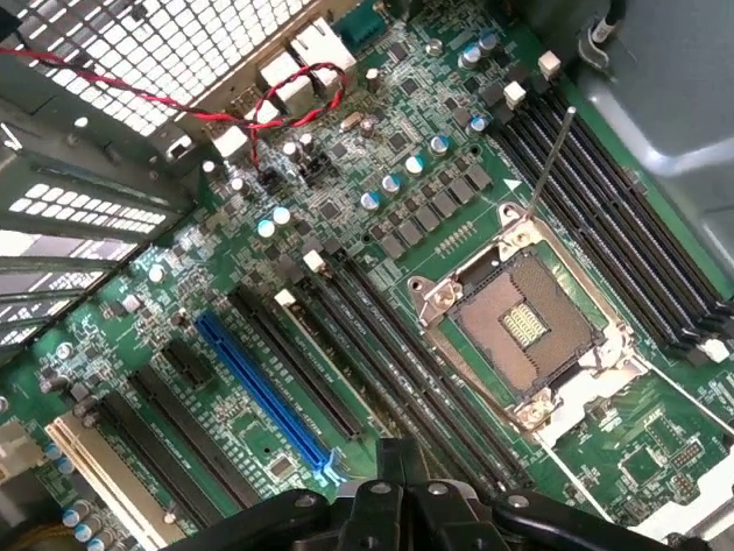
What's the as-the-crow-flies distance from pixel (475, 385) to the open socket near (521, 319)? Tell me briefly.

Roughly 3.8 cm.

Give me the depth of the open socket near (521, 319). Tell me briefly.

That's 22.0 cm.

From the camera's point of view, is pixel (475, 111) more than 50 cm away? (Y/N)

N

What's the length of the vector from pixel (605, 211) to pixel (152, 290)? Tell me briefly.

Roughly 22.1 cm.

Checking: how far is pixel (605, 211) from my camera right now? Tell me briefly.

Close to 21.9 cm.

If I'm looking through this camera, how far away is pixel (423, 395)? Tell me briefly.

That's 21.5 cm.

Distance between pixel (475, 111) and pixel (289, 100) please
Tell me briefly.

About 8.8 cm.

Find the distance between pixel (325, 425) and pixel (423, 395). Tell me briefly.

Estimated: 5.0 cm.

